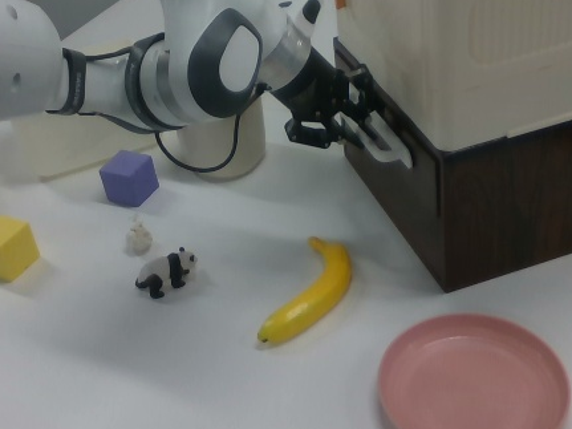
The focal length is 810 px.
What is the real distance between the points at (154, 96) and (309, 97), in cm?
19.9
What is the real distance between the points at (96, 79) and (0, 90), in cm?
21.0
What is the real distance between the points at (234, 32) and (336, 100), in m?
0.209
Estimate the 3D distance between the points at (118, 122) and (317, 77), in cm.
23.2
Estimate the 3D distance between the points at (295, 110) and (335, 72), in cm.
6.6
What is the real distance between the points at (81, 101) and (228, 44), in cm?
16.1
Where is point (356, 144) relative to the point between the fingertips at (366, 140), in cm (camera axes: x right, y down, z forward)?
-1.6, 0.5, -1.5
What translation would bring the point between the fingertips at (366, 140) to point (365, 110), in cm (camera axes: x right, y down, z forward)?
-0.8, -3.6, -4.9
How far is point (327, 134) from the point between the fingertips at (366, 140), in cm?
6.1
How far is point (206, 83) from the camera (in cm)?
79.1
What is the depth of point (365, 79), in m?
0.969
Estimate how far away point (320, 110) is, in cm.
97.8
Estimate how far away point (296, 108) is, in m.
0.951
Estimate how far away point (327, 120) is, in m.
0.991
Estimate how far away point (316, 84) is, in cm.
93.1
